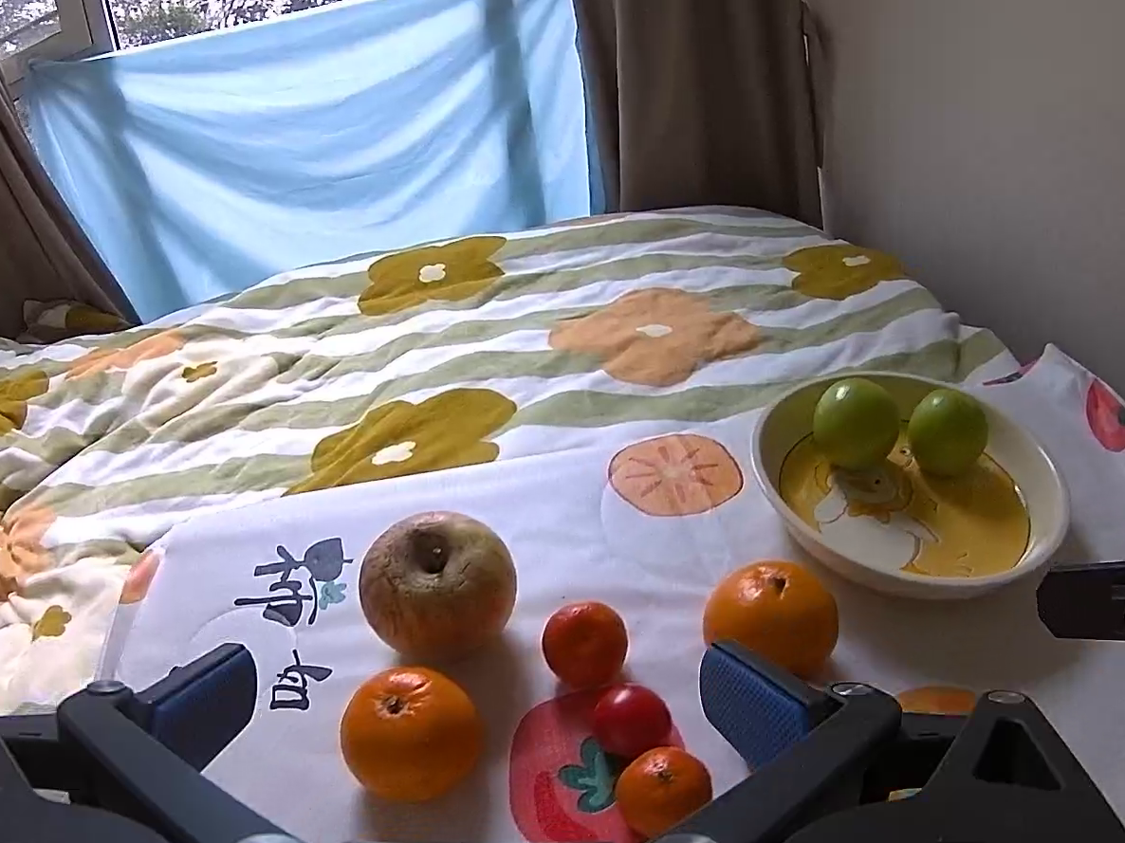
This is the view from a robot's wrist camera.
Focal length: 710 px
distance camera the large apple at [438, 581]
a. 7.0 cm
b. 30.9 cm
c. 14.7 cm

b.

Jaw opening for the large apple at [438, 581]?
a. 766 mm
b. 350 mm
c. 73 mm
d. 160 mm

c.

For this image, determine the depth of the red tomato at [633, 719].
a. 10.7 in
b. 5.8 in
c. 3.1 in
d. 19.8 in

a.

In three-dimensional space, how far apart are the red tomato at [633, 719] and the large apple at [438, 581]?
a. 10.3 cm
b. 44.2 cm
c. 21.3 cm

a.

